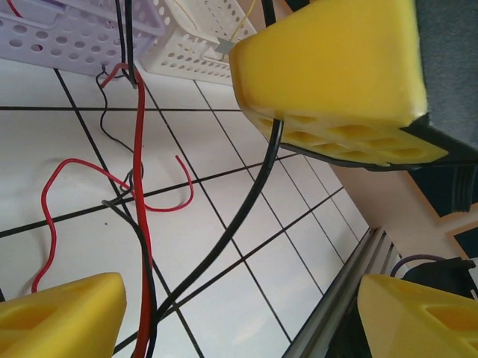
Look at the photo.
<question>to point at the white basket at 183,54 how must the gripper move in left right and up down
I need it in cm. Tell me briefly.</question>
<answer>Move 7.1 cm to the left and 5.1 cm up.</answer>
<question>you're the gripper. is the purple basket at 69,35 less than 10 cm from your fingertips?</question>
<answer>No.</answer>
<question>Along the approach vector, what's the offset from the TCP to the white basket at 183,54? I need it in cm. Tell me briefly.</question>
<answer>It's 33.0 cm.</answer>
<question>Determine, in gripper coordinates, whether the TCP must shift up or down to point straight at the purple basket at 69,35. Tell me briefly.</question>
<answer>Go up.</answer>
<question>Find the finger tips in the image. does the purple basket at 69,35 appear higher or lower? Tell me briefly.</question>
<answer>In the image, the purple basket at 69,35 appears higher than the finger tips.</answer>
